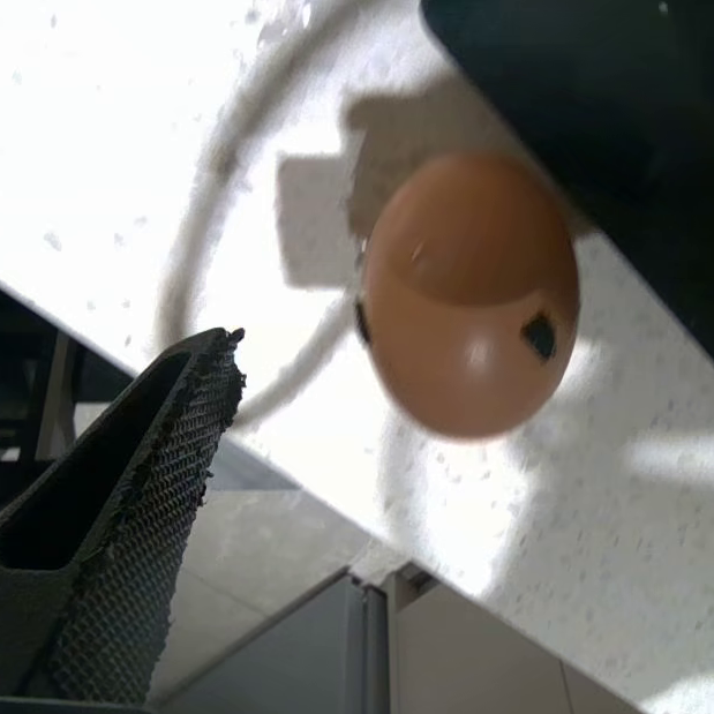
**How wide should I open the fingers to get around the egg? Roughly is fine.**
about 0.04 m

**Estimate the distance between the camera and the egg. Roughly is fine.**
about 0.13 m

